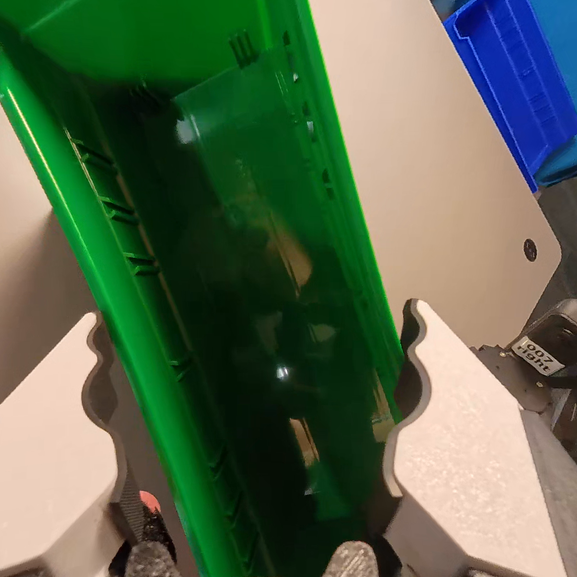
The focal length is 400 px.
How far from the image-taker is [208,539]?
14.1 centimetres

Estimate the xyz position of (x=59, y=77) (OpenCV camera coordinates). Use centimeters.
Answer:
(-9.4, -8.4, 16.6)

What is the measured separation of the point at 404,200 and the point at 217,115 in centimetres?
34.5

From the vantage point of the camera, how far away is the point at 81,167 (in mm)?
152

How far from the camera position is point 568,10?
75.7 centimetres

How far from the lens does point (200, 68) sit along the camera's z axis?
20.6 cm

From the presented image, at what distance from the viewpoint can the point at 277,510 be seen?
21.3 cm

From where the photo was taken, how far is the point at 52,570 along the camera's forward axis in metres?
0.052

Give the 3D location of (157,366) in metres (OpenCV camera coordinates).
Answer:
(-0.053, 0.032, 0.150)

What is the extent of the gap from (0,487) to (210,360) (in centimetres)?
14.3

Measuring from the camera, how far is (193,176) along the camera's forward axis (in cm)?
22.5

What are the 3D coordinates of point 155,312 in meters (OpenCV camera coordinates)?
(-0.058, 0.011, 0.165)

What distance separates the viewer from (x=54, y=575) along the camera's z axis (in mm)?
52

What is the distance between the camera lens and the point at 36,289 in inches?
10.94
